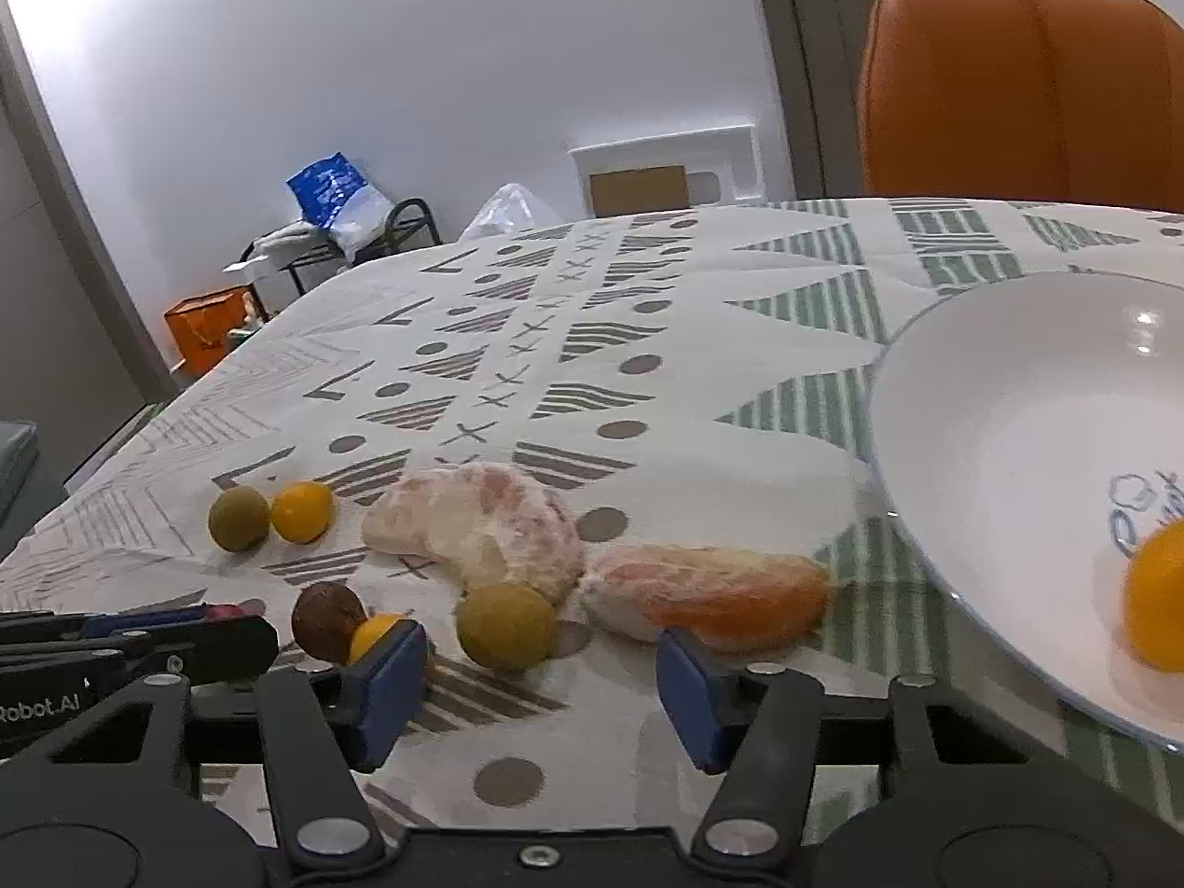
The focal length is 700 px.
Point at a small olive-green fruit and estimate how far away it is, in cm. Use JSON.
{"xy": [506, 626], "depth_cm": 18.4}
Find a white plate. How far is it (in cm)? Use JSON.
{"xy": [1044, 415], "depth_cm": 19.4}
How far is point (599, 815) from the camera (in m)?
0.147
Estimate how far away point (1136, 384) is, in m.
0.182
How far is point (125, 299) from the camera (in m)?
2.326
